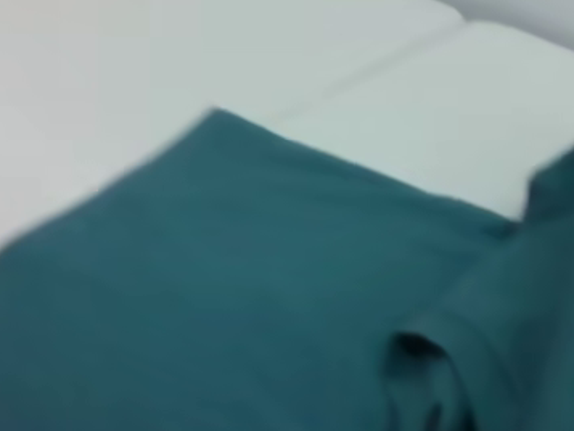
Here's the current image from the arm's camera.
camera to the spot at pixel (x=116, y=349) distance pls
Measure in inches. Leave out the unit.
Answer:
18.2
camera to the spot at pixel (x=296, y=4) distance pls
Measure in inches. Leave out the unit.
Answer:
34.6
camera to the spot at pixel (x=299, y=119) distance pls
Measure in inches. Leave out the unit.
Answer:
27.4
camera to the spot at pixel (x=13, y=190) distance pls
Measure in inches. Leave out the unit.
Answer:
22.4
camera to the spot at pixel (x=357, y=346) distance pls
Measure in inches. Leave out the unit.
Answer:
19.1
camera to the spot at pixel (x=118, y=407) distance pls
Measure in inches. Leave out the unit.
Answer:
16.9
